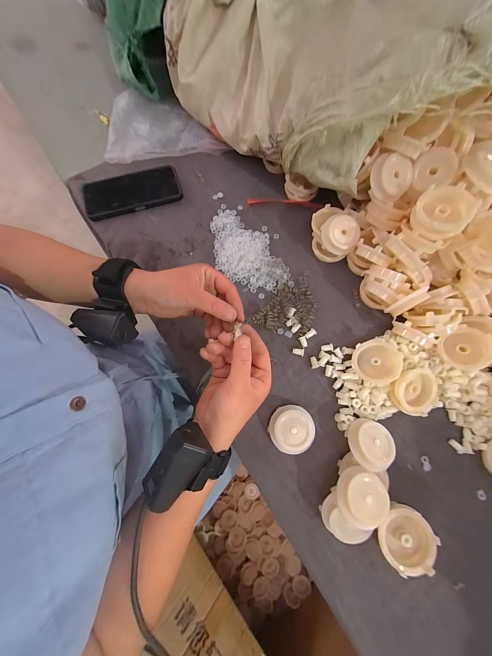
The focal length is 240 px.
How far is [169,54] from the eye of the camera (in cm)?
40.3

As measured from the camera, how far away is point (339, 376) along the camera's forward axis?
0.33m

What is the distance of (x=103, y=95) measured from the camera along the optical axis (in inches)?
19.85

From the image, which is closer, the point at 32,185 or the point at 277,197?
the point at 277,197

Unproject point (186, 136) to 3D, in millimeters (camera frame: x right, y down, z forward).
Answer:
(-117, -375, 462)

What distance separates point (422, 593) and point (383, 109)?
1.776 feet

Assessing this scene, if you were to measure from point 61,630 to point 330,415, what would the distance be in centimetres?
29.5

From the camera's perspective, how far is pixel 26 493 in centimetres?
15.4

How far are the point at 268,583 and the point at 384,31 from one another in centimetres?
129.9

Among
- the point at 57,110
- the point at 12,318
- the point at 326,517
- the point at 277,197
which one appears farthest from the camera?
the point at 57,110

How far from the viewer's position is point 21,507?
0.489ft

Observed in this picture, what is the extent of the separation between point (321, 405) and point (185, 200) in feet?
1.35

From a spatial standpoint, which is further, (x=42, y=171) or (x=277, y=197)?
(x=42, y=171)

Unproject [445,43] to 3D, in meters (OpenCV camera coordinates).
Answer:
(0.220, -0.314, 0.260)

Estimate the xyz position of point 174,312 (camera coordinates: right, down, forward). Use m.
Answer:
(-0.083, -0.017, 0.275)

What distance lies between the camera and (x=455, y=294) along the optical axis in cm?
31.5

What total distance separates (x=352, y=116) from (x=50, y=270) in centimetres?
37.5

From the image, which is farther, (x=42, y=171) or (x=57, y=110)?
(x=42, y=171)

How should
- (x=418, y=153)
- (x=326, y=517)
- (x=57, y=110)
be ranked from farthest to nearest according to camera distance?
(x=57, y=110)
(x=418, y=153)
(x=326, y=517)

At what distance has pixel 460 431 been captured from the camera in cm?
31.7

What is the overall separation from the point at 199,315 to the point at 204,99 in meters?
0.39

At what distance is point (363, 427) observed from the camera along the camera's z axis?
0.970 ft

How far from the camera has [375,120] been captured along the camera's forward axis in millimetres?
285
